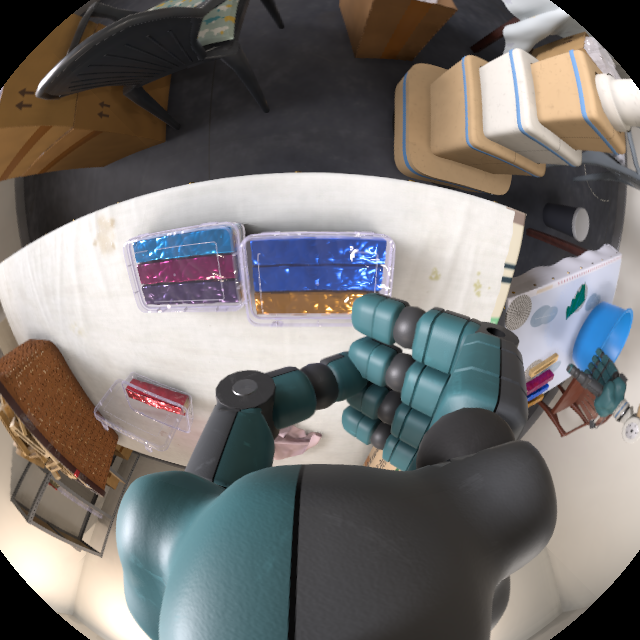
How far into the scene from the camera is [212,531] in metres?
0.019

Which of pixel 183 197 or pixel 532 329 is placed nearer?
pixel 183 197

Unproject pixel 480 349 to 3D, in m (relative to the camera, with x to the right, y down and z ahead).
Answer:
(0.056, 0.010, 0.069)

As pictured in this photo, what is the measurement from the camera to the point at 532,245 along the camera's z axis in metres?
0.965

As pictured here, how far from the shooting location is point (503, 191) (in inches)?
26.78

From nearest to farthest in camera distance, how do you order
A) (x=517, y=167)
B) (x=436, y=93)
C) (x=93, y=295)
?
1. (x=93, y=295)
2. (x=517, y=167)
3. (x=436, y=93)

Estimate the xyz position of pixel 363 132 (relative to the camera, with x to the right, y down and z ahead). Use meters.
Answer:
(0.182, -0.783, 0.764)

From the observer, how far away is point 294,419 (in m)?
0.117

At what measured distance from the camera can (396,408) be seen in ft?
0.427

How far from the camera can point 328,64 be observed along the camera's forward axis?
1.928 ft

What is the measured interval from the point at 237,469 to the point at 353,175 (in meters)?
0.299

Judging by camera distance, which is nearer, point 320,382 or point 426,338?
point 426,338

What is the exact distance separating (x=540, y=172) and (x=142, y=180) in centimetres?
164.4

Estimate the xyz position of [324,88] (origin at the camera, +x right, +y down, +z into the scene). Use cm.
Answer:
(1.9, -96.8, 65.7)

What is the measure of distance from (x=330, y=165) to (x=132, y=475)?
11.688ft

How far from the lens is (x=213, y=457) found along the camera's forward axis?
7.1 cm

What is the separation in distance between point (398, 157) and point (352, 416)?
98.2 centimetres

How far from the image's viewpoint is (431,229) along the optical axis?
278 mm

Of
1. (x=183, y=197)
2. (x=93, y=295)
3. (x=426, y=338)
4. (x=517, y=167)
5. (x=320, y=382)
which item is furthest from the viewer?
(x=517, y=167)

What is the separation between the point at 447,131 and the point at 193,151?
1019mm

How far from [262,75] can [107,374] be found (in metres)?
1.238

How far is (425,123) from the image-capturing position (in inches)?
22.96

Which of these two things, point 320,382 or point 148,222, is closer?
point 320,382
